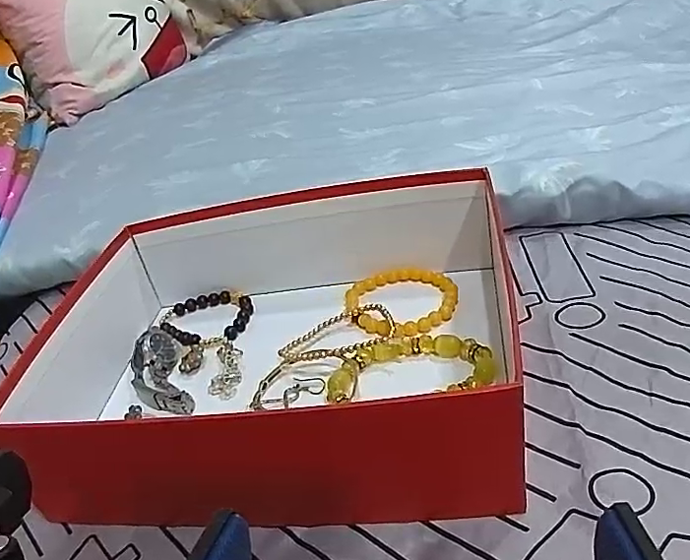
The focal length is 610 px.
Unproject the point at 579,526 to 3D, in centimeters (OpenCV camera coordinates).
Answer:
(8.5, 8.9, 19.9)

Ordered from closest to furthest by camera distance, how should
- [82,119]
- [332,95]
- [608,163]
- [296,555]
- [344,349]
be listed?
1. [296,555]
2. [344,349]
3. [608,163]
4. [332,95]
5. [82,119]

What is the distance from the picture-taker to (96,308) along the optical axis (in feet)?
1.098

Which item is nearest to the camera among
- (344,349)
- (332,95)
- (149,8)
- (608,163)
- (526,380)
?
(526,380)

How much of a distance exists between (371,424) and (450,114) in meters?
0.381

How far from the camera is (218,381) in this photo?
1.057ft

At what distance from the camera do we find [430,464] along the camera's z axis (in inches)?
7.84

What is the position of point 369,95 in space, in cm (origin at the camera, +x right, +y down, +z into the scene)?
(2.1, -18.8, 60.5)

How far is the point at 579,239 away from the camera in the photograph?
0.366 m

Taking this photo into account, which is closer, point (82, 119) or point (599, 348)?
point (599, 348)

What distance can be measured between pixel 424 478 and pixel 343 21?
3.160 feet

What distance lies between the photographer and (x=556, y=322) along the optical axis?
0.304 m

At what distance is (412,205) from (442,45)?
522mm

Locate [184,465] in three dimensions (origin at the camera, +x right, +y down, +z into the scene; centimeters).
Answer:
(-6.1, 6.7, 21.5)

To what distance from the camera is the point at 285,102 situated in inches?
25.26

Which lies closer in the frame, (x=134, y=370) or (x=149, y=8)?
(x=134, y=370)

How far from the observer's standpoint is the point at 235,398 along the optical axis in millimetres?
307

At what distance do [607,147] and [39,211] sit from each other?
0.498 meters

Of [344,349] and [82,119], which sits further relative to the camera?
[82,119]

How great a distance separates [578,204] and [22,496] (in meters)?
0.345

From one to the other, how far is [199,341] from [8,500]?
0.733 ft

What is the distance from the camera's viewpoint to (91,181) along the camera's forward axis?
0.568 meters

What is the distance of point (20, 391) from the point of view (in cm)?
25.9
